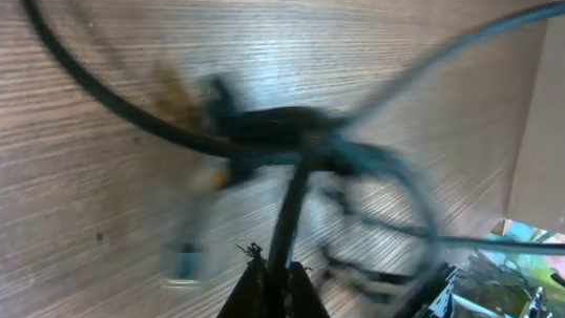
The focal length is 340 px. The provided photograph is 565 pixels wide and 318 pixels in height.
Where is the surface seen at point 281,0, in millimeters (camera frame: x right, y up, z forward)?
(0, 105, 224)

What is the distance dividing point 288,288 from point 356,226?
0.30m

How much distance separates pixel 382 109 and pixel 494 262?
7.845 ft

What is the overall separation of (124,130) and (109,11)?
0.06 m

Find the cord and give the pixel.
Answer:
[293, 198]

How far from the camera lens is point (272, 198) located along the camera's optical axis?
26.1 cm

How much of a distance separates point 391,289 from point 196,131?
38.3 centimetres

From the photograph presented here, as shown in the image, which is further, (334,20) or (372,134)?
(372,134)

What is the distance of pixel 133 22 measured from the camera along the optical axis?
0.539ft

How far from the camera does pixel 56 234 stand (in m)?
0.16

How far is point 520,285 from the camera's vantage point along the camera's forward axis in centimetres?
209.4

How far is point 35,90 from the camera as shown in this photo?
0.471 ft

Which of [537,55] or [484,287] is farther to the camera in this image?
[484,287]

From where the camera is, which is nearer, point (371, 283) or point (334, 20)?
point (334, 20)

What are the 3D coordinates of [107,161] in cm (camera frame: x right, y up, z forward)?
(-8.9, -0.1, 17.1)

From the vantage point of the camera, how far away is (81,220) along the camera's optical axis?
0.553 ft

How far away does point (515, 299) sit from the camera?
2.09m

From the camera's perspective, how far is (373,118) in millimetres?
334
